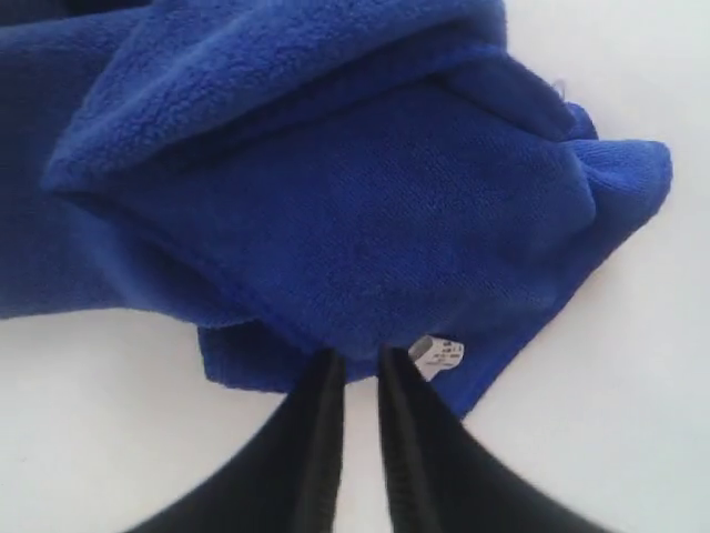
Q1. Please report the distance between the fingertips and the white tag located at (438, 355). Measure in millimetres. A rough figure will do.
A1. 86

